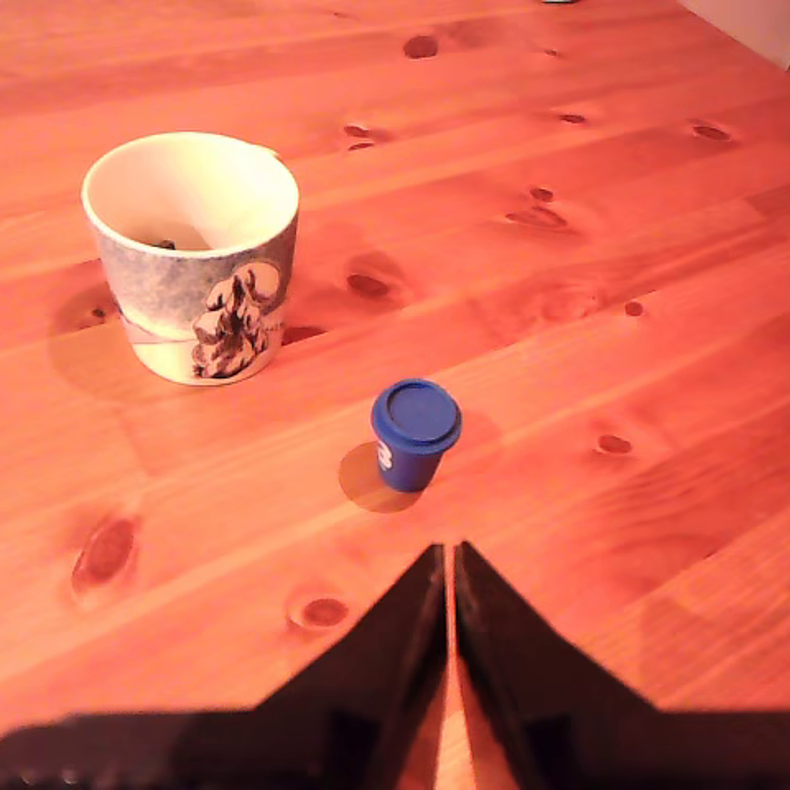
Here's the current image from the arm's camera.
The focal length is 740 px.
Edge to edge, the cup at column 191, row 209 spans 7.3 cm.
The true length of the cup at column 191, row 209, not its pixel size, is 10.9 cm.
